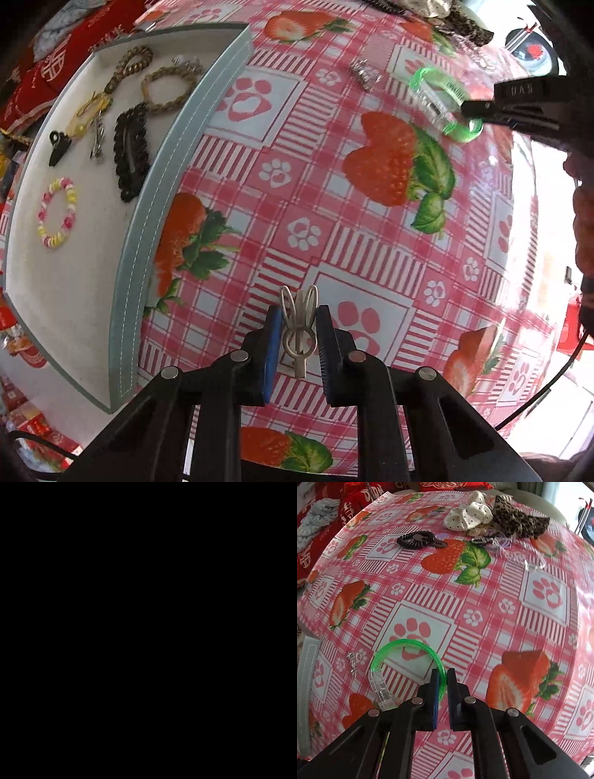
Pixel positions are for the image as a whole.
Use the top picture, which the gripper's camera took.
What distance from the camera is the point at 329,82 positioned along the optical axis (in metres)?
0.127

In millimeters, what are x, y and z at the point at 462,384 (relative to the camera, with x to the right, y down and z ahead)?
(126, 101, 121)

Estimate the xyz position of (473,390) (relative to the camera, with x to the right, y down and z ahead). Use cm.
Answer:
(14.3, 11.3, 12.2)

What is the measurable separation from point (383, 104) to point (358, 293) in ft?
0.428

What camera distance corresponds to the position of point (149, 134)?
0.370 ft

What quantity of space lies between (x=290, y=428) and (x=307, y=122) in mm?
191

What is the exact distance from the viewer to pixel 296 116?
12.4 cm

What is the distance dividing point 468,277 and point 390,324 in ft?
0.226

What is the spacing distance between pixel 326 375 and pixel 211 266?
8.0 centimetres

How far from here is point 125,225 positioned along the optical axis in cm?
10.9

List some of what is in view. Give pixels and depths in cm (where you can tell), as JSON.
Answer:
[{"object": "pastel bead bracelet", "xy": [57, 213]}, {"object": "black barrette", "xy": [130, 152], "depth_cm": 10.9}, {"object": "silver looped hair clip", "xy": [299, 326], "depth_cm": 11.7}, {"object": "white tray", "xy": [75, 282]}]

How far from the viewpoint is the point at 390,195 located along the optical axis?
0.125 meters

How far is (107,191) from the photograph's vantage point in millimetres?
109

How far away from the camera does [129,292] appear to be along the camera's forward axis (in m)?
0.107

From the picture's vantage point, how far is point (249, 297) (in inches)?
4.62
